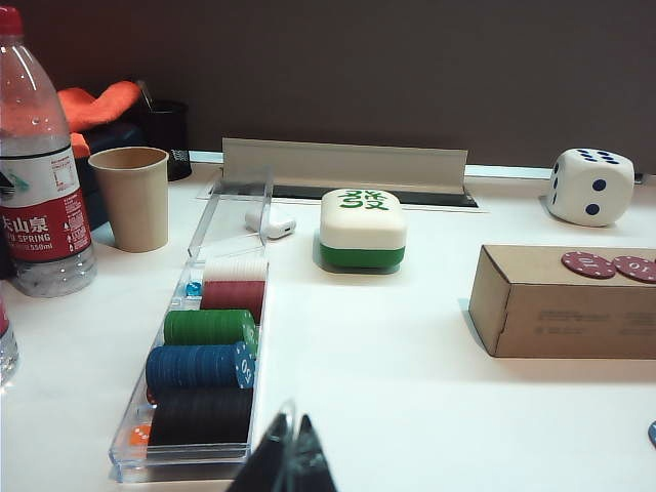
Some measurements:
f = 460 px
What's the camera's distance to the white-and-green case near (362, 228)? Roughly is fine.
Answer:
45 cm.
What's your best estimate of how long the paper cup near (130, 195) is? Roughly is fine.
Answer:
11 cm.
What is the depth value of the box near (574, 308)? Roughly is fine.
Answer:
35 cm.
Find the depth of the paper cup near (130, 195). Roughly is fine.
Answer:
46 cm.
